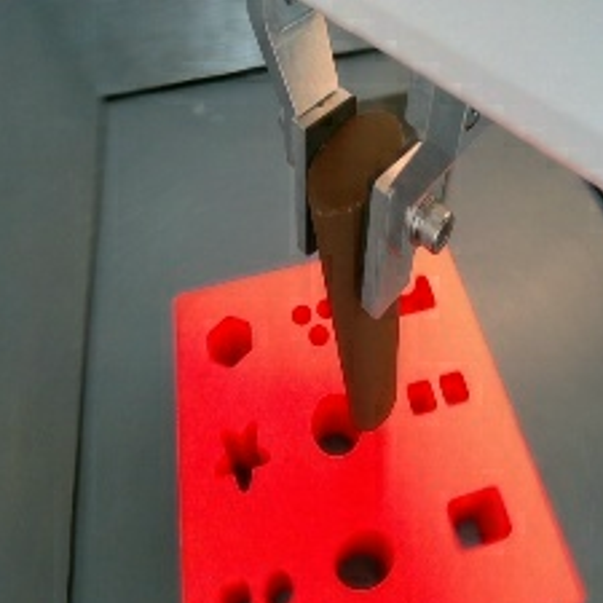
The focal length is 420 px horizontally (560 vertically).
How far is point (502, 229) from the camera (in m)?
0.43
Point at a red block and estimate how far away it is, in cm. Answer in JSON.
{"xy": [317, 548], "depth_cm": 25.6}
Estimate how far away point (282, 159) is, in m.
0.48
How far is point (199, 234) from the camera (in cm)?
43.3
